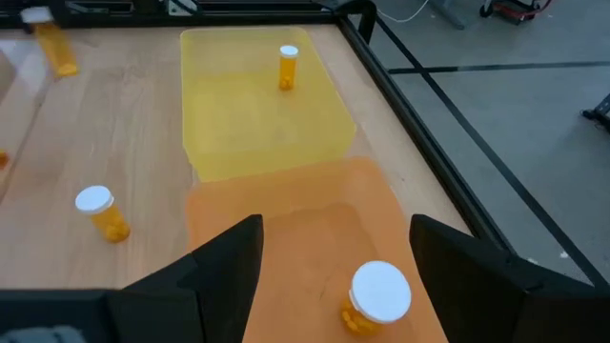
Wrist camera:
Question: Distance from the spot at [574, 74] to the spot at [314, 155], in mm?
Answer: The Euclidean distance from the spot at [314, 155] to the spot at [574, 74] measures 2996mm.

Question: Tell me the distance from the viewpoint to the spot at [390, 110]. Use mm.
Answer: Relative to the camera, the spot at [390, 110] sits at a depth of 478mm.

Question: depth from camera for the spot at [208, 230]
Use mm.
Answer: From the lens, the spot at [208, 230] is about 312mm away.

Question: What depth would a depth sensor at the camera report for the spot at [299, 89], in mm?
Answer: The distance between the camera and the spot at [299, 89] comes out to 489mm.

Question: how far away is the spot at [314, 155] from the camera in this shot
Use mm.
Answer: From the look of it, the spot at [314, 155] is 344mm from the camera.

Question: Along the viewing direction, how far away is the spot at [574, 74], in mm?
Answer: Seen from the camera, the spot at [574, 74] lies at a depth of 2375mm.

